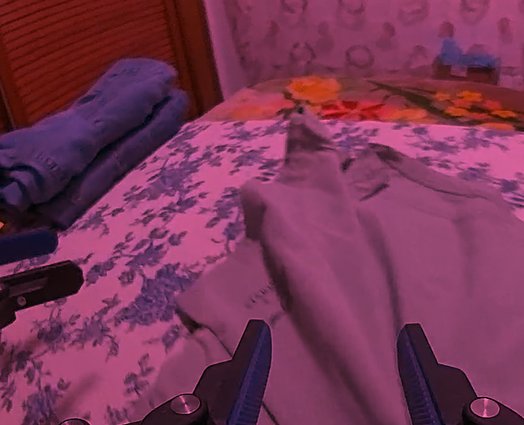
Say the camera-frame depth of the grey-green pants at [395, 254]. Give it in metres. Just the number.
0.251
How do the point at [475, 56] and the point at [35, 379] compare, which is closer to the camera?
point at [35, 379]
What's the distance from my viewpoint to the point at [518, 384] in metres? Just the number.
0.154
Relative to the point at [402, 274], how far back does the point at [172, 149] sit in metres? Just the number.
0.250
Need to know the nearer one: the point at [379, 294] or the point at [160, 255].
point at [379, 294]
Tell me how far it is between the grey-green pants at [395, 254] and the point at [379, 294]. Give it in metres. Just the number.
0.039
